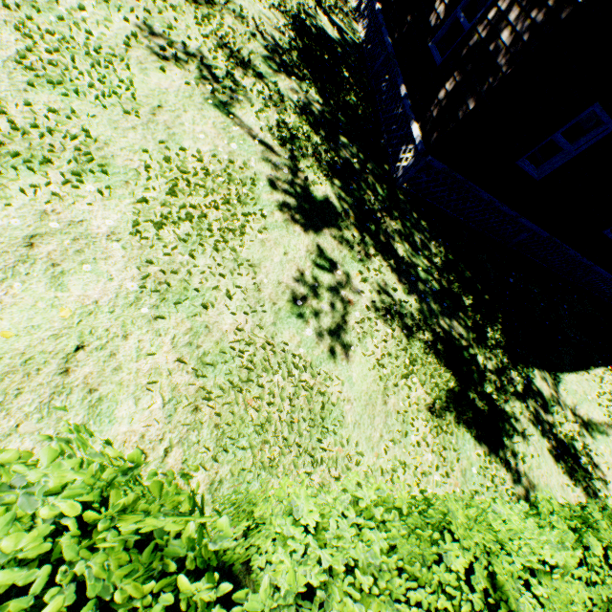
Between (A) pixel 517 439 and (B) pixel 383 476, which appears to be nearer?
(B) pixel 383 476

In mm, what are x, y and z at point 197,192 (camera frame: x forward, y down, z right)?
(4438, -1643, -1574)

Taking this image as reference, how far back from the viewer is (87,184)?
3695 mm

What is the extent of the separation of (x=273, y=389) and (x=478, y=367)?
4.83 meters

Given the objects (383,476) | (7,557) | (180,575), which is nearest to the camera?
(7,557)

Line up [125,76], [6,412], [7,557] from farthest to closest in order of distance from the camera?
[125,76], [6,412], [7,557]

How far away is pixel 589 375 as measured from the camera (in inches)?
337

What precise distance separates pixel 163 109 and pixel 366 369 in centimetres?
520

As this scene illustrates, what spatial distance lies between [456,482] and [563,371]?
6.03 metres

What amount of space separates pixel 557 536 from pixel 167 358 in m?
4.12

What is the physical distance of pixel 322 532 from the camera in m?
1.88

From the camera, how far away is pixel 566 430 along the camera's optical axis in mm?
7219

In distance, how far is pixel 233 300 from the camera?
4.07m

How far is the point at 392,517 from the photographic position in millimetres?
2070

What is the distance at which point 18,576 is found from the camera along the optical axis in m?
0.83

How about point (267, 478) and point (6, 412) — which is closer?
point (6, 412)

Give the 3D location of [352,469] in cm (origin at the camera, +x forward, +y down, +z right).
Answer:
(393, 211, 60)

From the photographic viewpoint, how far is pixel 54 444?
3.76 ft

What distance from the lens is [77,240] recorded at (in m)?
3.37

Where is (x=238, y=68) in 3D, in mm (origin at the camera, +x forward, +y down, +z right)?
(6430, -4993, -1417)

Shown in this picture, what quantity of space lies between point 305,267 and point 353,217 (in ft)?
6.61

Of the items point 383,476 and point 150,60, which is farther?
point 150,60

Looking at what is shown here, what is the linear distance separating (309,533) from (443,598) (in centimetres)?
97
